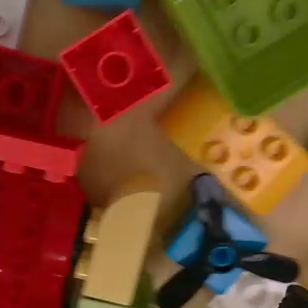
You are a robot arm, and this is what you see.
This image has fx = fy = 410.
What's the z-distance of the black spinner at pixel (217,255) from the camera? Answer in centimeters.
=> 17.1 cm
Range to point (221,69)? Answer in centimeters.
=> 16.1 cm
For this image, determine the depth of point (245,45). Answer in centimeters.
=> 16.1 cm
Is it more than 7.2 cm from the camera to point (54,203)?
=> yes
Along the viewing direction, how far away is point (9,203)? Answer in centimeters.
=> 16.1 cm
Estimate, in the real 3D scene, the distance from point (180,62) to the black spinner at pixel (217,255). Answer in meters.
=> 0.084 m
